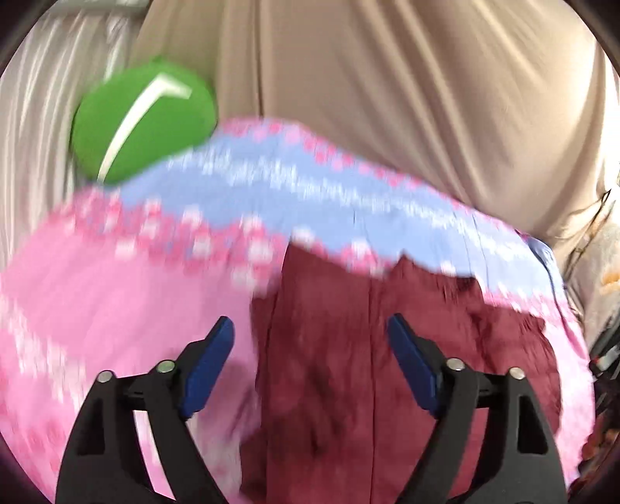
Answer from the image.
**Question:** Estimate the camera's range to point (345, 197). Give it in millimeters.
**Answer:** 513 mm

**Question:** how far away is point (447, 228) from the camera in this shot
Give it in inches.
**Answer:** 20.7 in

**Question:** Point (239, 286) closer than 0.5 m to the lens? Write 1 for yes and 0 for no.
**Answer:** 1

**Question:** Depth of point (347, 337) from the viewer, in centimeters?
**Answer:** 26.6 cm

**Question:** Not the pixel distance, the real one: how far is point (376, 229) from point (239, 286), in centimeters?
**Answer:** 29.8 cm

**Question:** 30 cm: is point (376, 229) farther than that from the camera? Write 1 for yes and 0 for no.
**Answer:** 1

